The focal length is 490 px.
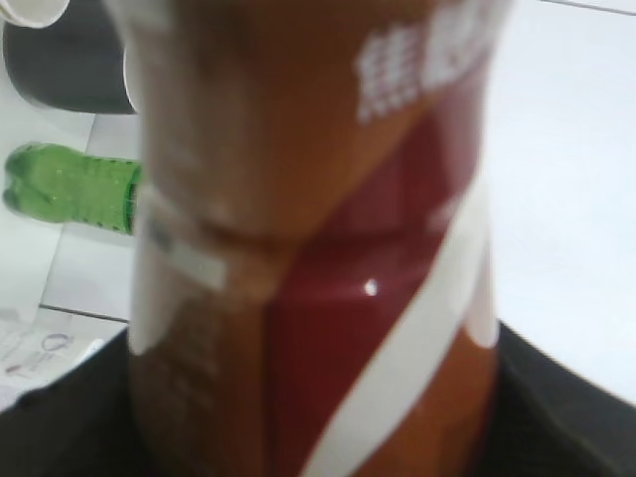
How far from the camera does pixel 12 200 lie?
0.357 m

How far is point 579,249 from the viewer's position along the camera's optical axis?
0.535 metres

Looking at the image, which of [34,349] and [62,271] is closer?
[34,349]

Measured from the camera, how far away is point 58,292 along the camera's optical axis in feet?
1.405

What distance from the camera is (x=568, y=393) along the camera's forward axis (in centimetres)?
7.2

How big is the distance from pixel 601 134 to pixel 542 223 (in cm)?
11.2

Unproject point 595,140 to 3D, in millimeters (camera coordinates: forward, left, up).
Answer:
(529, -297, 86)

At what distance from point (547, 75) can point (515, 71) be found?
0.035 metres

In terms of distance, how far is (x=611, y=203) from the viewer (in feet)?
1.723

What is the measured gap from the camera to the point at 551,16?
0.516 m

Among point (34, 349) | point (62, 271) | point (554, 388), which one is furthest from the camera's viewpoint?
point (62, 271)

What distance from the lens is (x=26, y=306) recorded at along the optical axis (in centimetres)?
39.8

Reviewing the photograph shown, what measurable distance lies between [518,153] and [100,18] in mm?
421

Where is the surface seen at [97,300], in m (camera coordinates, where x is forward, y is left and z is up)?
(0.433, 0.196, -0.071)

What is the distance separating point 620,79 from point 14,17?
552 mm

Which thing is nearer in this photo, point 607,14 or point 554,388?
point 554,388

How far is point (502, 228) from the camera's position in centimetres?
53.9
